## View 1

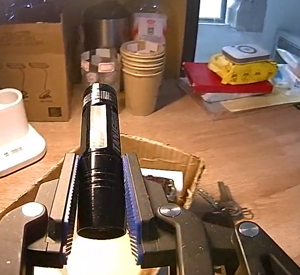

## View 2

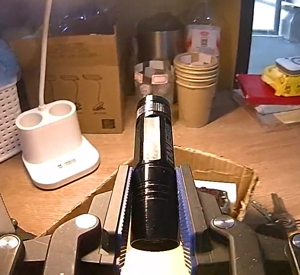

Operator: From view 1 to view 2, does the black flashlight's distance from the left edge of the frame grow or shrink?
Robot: Grow
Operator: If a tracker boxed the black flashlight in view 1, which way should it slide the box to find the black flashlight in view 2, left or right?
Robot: Right
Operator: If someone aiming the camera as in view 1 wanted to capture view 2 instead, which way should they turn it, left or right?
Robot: Left
